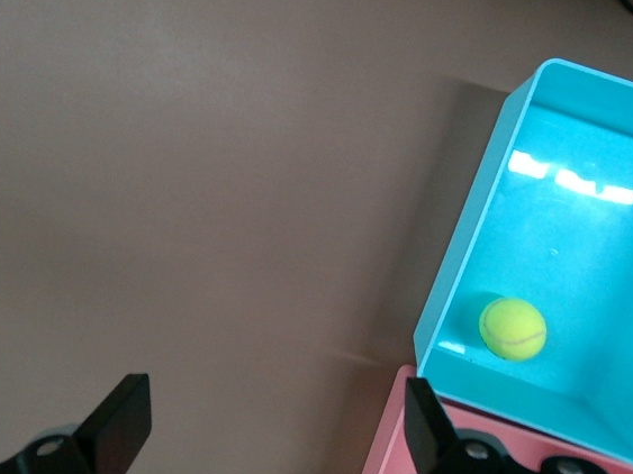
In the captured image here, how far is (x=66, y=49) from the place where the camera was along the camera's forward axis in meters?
0.490

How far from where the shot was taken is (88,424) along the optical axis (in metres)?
0.117

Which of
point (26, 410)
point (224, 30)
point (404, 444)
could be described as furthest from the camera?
point (26, 410)

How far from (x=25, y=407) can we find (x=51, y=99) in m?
0.390

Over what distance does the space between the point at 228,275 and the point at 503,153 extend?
322 millimetres

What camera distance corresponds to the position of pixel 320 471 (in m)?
0.537

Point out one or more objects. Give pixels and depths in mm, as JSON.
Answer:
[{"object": "ball", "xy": [512, 329], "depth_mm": 444}, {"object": "pink bin", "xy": [380, 464], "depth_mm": 432}]

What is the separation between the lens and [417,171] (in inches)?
19.07

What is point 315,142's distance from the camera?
486 millimetres

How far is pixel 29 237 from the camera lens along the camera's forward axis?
0.522 meters

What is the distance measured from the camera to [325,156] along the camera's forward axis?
488 millimetres

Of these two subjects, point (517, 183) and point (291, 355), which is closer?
point (517, 183)

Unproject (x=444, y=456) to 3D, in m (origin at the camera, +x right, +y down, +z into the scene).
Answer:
(0.031, 0.053, 0.107)

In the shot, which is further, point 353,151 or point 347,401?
point 347,401

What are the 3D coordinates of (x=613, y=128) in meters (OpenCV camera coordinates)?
(0.317, -0.116, 0.463)

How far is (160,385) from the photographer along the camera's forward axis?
53.6 centimetres

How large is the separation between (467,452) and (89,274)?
1.712ft

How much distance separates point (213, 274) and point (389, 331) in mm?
218
